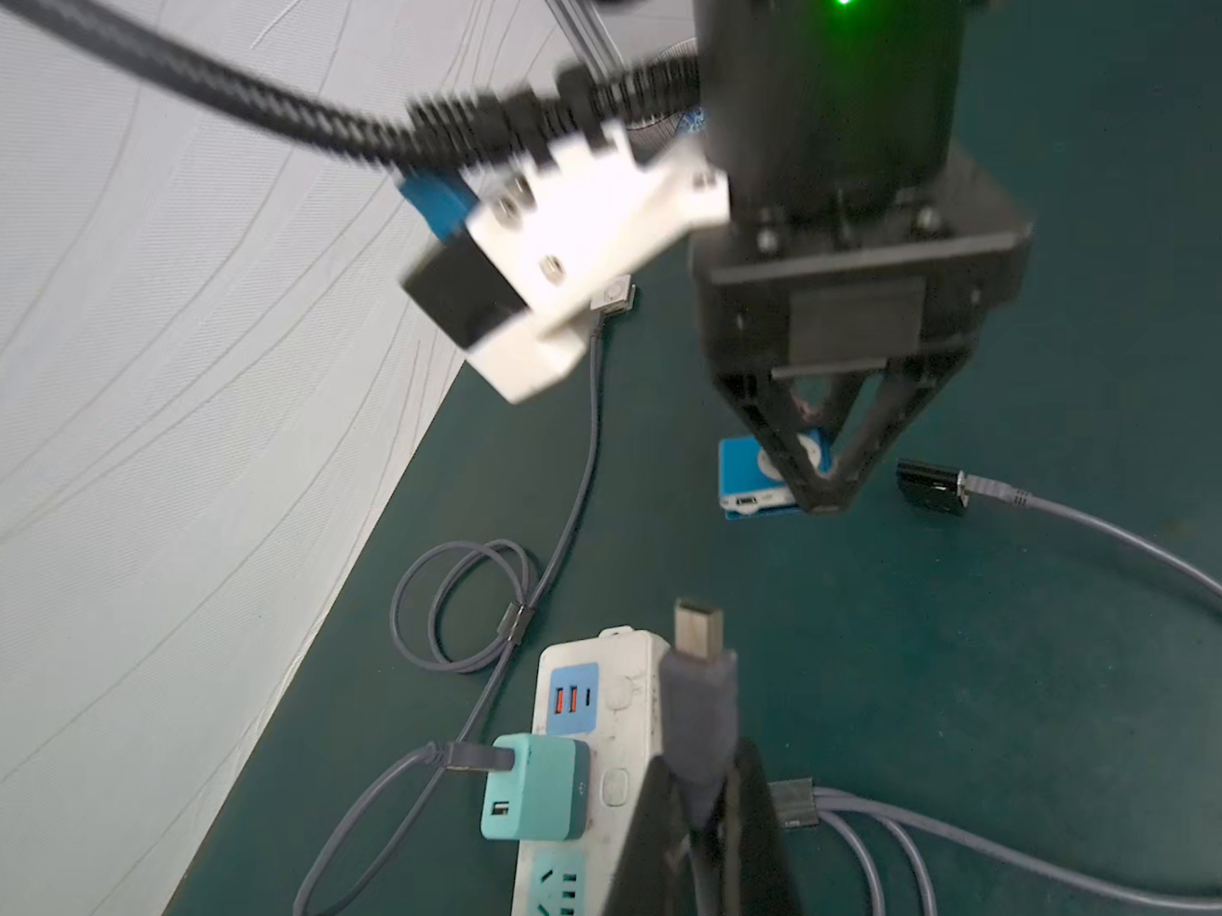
**Looking at the teal charger, how wide is it (inches)? Round it. Digits only.**
2

**Which object, the white power strip or the teal charger, has more distance to the camera?**
white power strip

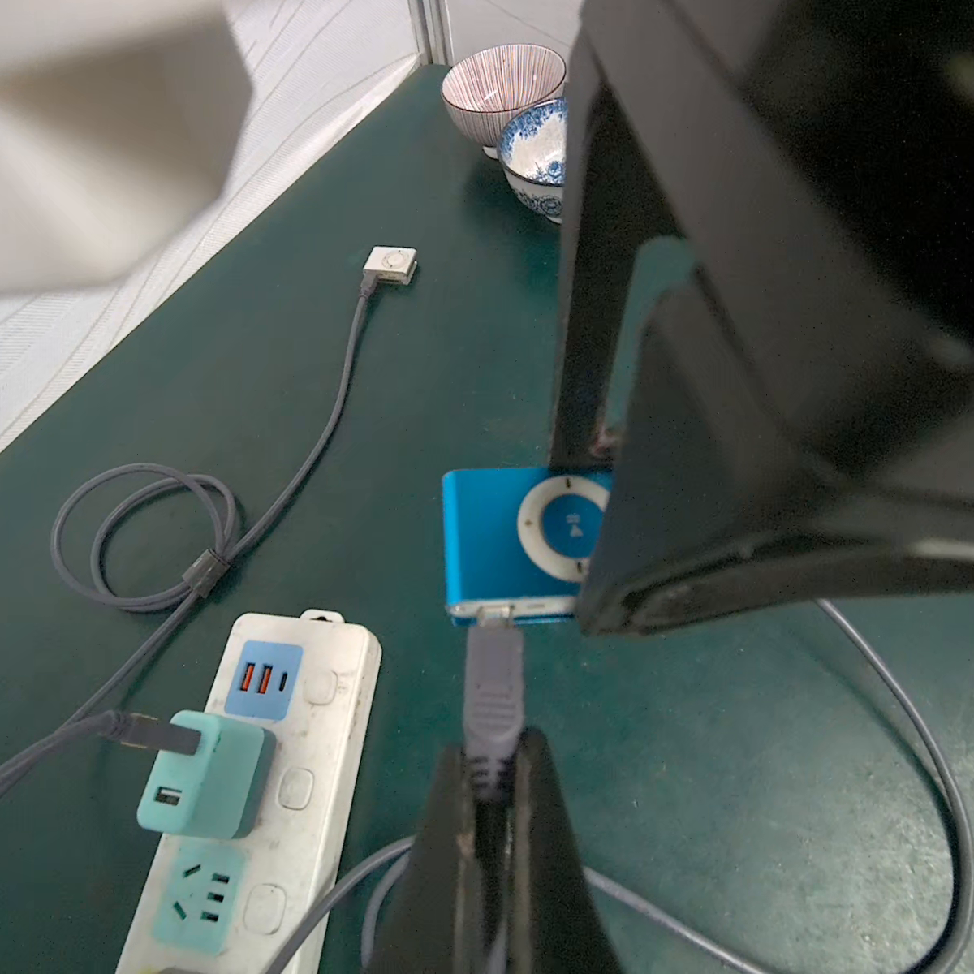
**Looking at the teal adapter, how wide is it (inches)? Round it. Digits only.**
2

